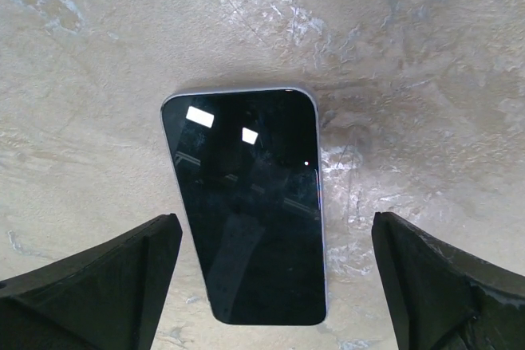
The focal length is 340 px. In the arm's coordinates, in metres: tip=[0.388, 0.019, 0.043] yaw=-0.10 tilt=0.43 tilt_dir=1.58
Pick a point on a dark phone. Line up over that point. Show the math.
Dark phone: pixel (251, 207)
Going straight down, the gripper lands at: (281, 195)
Gap right in the image ≈ -0.015 m
Gap up in the image ≈ -0.009 m
Image right, in the arm's axes = (cos(yaw), sin(yaw)) = (cos(-0.10), sin(-0.10)) = (0.995, -0.100)
Image up, in the arm's axes = (-sin(yaw), cos(yaw)) = (0.100, 0.995)
Move = gap right × image right + gap up × image up = -0.015 × (0.995, -0.100) + (-0.009) × (0.100, 0.995) = (-0.016, -0.007) m
Goal = tip + move = (0.388, 0.019) + (-0.016, -0.007) = (0.372, 0.012) m
Distance to move = √((-0.016)² + (-0.007)²) = 0.017 m
Lined up already (within 0.02 m)? 0.017 < 0.02, so yes
